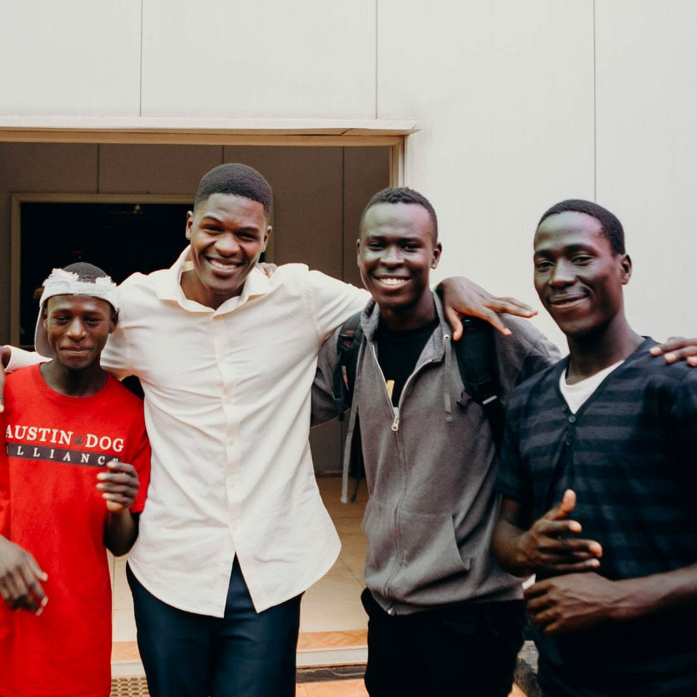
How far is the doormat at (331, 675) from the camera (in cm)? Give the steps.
Edges: (297, 676), (365, 671)
Real size: about 36.0 cm
Size in pixels = sqrt((365 - 297)^2 + (676 - 671)^2) = 68 px
Focal length: about 800 px
Depth = focal length * real size / size in pixels = 800 * 36.0 / 68 = 423.5 cm
